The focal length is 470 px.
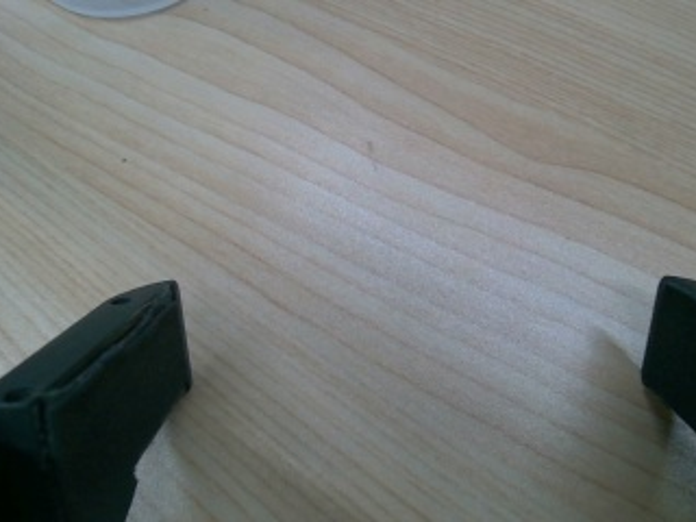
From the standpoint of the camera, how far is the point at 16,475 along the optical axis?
54mm

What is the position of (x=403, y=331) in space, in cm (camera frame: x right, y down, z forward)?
(1.2, 1.6, 10.3)

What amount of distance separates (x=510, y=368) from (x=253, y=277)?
6.1cm

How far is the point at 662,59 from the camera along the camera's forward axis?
0.447 feet

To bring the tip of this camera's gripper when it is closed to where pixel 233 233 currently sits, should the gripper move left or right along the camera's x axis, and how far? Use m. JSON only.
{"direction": "left", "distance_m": 0.043}

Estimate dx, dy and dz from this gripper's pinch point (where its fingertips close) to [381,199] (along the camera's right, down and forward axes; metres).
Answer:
(-0.007, -0.024, 0.007)

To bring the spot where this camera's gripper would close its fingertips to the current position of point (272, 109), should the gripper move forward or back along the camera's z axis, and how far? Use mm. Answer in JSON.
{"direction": "forward", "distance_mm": 21}

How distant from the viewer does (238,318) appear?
106 millimetres

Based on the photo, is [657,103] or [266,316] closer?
[266,316]

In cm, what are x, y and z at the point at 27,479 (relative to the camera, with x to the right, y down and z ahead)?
(-3.6, 2.4, 5.4)

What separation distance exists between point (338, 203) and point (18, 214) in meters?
0.079

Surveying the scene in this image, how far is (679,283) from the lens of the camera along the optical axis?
78 millimetres

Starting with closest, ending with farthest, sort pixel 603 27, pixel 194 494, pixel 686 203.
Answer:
pixel 194 494
pixel 686 203
pixel 603 27

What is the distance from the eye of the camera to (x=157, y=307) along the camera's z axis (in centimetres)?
7.7

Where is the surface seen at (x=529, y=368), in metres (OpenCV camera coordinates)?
(0.039, 0.023, 0.098)

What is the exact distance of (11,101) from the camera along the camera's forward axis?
138mm

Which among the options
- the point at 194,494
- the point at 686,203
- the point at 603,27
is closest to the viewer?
the point at 194,494

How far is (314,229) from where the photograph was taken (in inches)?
4.54

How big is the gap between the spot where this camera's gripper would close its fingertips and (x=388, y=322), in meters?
0.011

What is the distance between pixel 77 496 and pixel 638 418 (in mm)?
98

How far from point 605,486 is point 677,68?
12.1 cm

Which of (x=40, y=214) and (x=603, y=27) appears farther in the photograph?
(x=603, y=27)

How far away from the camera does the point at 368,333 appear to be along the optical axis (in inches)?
4.07

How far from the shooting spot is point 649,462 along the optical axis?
8.9 cm

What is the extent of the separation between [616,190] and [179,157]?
114 millimetres

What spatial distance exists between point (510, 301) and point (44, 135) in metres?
0.129
